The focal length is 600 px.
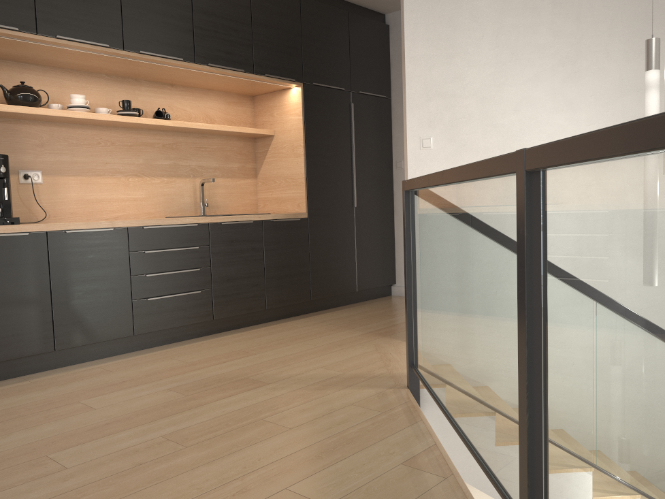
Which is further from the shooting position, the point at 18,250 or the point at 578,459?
the point at 18,250

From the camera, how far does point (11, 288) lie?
3.28 metres

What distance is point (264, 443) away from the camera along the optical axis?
2.29 m

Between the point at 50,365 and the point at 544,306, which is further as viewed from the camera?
the point at 50,365

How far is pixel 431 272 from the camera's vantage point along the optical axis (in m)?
2.42

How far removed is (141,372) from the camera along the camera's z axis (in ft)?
11.1

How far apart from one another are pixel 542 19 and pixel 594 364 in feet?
10.8

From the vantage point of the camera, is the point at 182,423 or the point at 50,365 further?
the point at 50,365

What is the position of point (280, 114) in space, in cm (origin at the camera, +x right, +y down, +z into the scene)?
(-43, -113, 507)

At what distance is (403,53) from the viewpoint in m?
3.80

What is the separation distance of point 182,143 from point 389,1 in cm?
228

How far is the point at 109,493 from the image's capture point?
192 centimetres

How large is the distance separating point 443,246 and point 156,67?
2768 millimetres

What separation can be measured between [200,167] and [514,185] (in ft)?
12.4

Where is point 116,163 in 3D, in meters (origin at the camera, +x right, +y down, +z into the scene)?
(-1.56, -0.62, 4.34)

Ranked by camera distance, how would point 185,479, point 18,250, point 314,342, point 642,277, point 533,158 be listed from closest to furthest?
point 642,277 → point 533,158 → point 185,479 → point 18,250 → point 314,342

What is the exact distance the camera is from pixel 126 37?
3.75 metres

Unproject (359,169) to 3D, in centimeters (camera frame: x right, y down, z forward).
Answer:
(25, -73, 546)

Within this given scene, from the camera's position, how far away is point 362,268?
552 centimetres

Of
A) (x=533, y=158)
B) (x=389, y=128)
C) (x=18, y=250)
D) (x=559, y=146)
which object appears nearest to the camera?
(x=559, y=146)

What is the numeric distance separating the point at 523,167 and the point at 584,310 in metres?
0.36

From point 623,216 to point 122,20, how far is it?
3.55 m

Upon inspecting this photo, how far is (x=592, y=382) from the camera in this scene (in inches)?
42.9
